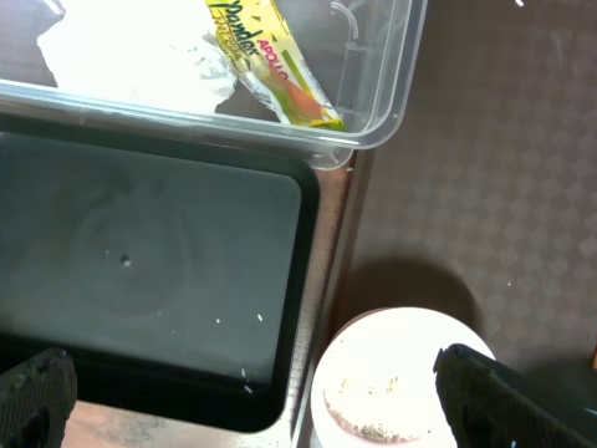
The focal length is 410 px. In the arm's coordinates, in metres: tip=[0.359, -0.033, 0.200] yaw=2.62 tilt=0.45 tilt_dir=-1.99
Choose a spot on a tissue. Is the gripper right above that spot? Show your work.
Tissue: pixel (131, 54)
Spot straight below the gripper: (263, 267)
Error right in the image ≈ -0.091 m
Error up in the image ≈ 0.146 m
Image right, in the arm's axes = (cos(yaw), sin(yaw)) = (cos(2.62), sin(2.62)) = (-0.867, 0.498)
Image up, in the arm's axes = (-sin(yaw), cos(yaw)) = (-0.498, -0.867)
Move = error right · image right + error up · image up = -0.091 · (-0.867, 0.498) + 0.146 · (-0.498, -0.867) = (0.006, -0.172) m
New position = tip + move = (0.359, -0.033) + (0.006, -0.172) = (0.365, -0.205) m
Length of the move = √(0.006² + (-0.172)²) = 0.172 m
Lined up (within 0.02 m)? 0.172 ≥ 0.02, so no
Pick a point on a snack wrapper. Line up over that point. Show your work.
Snack wrapper: pixel (258, 45)
Spot straight below the gripper: (263, 267)
Error right in the image ≈ -0.005 m
Error up in the image ≈ 0.155 m
Image right, in the arm's axes = (cos(yaw), sin(yaw)) = (cos(2.62), sin(2.62)) = (-0.867, 0.498)
Image up, in the arm's axes = (-sin(yaw), cos(yaw)) = (-0.498, -0.867)
Move = error right · image right + error up · image up = -0.005 · (-0.867, 0.498) + 0.155 · (-0.498, -0.867) = (-0.073, -0.137) m
New position = tip + move = (0.359, -0.033) + (-0.073, -0.137) = (0.286, -0.170) m
Length of the move = √((-0.073)² + (-0.137)²) = 0.155 m
Lined up before the move (within 0.02 m)? 0.155 ≥ 0.02, so no
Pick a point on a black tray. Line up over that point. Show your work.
Black tray: pixel (115, 243)
Spot straight below the gripper: (263, 267)
Error right in the image ≈ -0.114 m
Error up in the image ≈ 0.016 m
Image right, in the arm's axes = (cos(yaw), sin(yaw)) = (cos(2.62), sin(2.62)) = (-0.867, 0.498)
Image up, in the arm's axes = (-sin(yaw), cos(yaw)) = (-0.498, -0.867)
Move = error right · image right + error up · image up = -0.114 · (-0.867, 0.498) + 0.016 · (-0.498, -0.867) = (0.091, -0.071) m
New position = tip + move = (0.359, -0.033) + (0.091, -0.071) = (0.450, -0.104) m
Length of the move = √(0.091² + (-0.071)²) = 0.115 m
Lined up before the move (within 0.02 m)? 0.115 ≥ 0.02, so no
